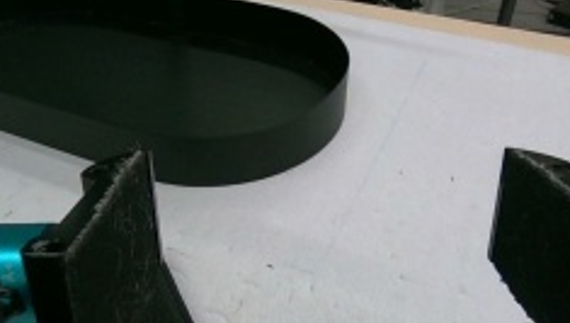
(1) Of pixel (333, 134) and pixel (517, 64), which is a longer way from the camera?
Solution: Pixel (517, 64).
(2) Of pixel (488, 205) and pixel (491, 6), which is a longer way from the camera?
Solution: Pixel (491, 6).
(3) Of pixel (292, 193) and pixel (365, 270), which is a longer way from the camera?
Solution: Pixel (292, 193).
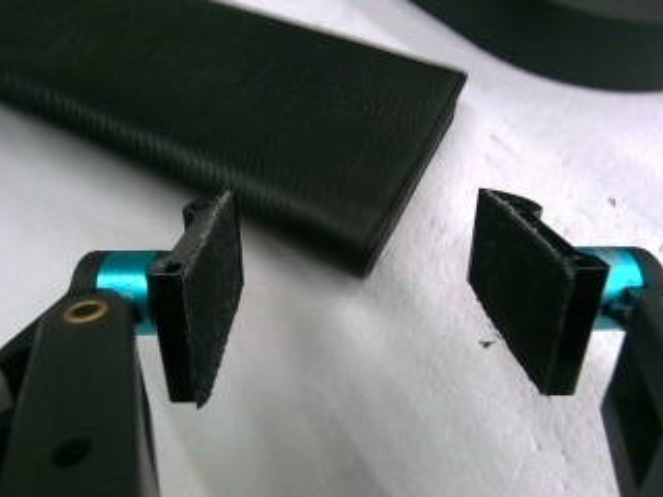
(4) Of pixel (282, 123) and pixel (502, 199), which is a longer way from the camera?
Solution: Pixel (282, 123).
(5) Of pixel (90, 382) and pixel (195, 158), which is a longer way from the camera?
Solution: Pixel (195, 158).
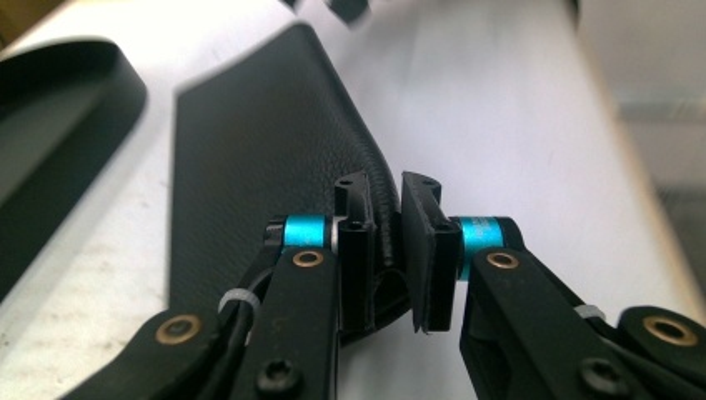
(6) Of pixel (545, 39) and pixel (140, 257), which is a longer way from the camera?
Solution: Pixel (545, 39).
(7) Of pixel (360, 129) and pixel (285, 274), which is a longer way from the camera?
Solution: Pixel (360, 129).
